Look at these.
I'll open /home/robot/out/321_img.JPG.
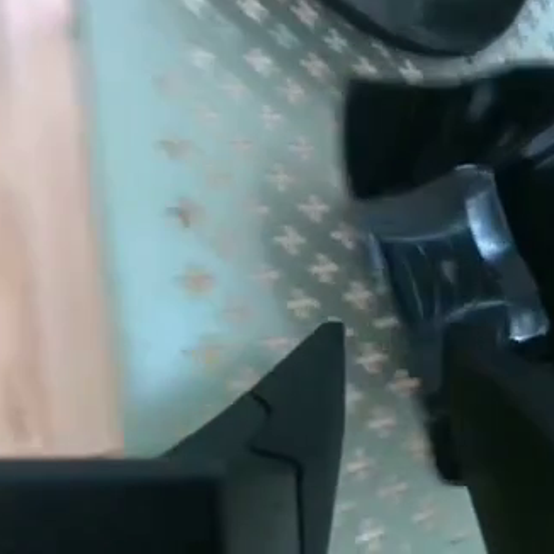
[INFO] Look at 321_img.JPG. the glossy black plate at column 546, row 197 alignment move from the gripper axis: right 3.4 cm and up 2.4 cm
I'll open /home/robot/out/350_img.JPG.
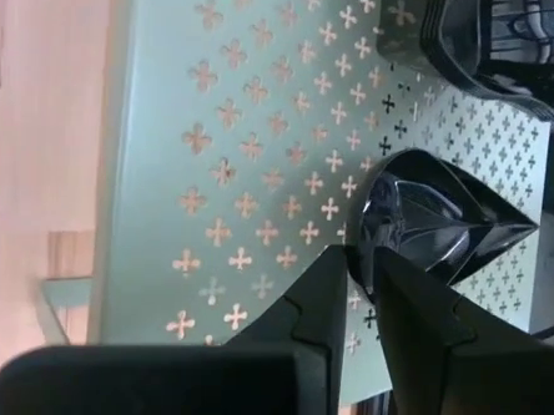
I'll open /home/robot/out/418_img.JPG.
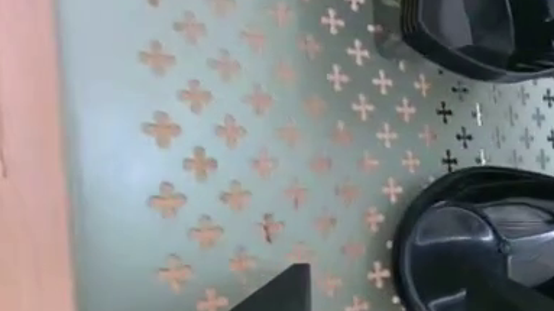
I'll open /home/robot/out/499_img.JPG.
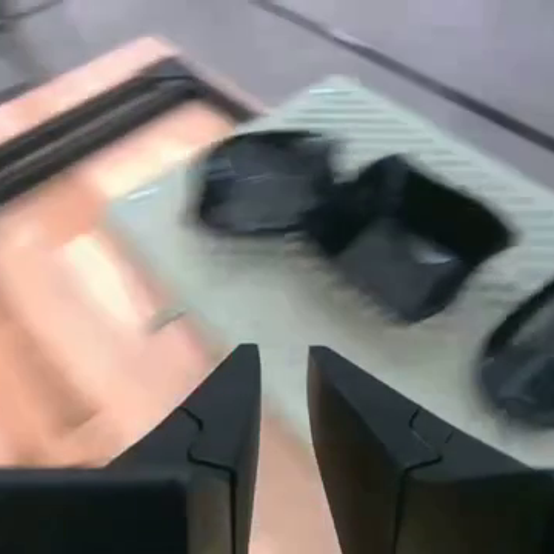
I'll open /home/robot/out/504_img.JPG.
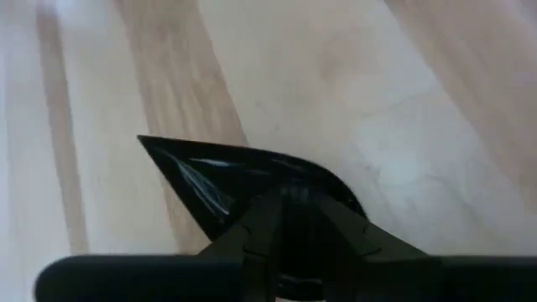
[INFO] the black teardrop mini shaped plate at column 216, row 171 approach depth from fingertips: 1.2 cm
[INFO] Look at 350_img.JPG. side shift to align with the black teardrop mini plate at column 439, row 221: right 2.8 cm
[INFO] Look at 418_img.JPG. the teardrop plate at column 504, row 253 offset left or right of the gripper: right 3.6 cm
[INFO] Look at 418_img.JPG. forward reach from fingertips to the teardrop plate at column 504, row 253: 3.1 cm
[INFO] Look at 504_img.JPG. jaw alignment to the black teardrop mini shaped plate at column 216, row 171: left 3.4 cm and up 0.7 cm
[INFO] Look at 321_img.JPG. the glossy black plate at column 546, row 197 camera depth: 12.1 cm
